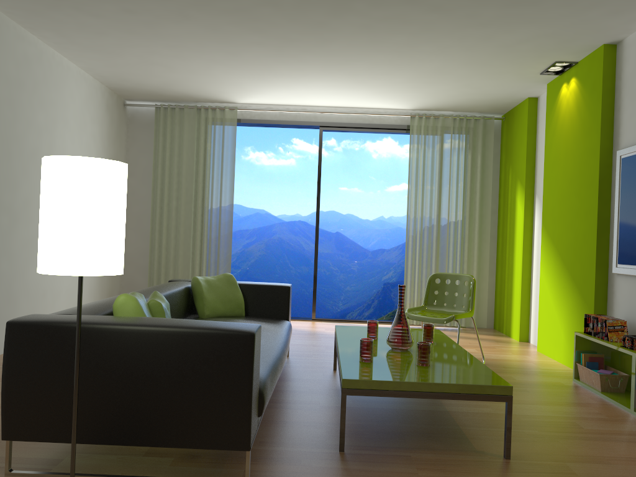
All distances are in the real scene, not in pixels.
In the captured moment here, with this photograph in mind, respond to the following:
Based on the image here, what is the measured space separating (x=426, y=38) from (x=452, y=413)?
285 centimetres

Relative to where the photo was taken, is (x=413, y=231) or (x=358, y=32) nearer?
(x=358, y=32)

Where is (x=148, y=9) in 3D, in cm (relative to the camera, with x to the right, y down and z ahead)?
(-124, -167, 401)

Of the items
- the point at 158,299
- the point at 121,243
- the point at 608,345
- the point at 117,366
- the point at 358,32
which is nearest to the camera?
the point at 121,243

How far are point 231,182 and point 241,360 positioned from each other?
4.74 m

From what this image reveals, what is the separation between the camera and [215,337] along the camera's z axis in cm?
220

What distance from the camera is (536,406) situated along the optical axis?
350 cm

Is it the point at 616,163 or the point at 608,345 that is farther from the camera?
the point at 616,163

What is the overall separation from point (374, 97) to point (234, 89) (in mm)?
1568

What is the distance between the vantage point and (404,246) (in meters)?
12.9

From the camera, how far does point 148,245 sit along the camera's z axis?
22.5 feet

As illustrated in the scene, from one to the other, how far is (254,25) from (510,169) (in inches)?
141

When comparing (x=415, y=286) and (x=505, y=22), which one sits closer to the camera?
(x=505, y=22)

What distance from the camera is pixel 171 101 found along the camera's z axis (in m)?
6.75

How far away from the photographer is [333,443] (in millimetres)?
2721

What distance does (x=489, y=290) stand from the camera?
6.82 metres

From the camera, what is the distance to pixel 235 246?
12779 mm

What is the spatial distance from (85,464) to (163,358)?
64 cm

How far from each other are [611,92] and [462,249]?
2.77m

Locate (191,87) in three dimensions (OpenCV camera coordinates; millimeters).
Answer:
(-1392, -1666, 6068)

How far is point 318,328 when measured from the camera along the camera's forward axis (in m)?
6.26

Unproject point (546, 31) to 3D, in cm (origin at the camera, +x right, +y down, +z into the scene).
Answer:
(172, -155, 413)

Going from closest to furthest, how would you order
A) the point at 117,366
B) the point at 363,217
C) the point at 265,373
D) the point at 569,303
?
the point at 117,366 < the point at 265,373 < the point at 569,303 < the point at 363,217
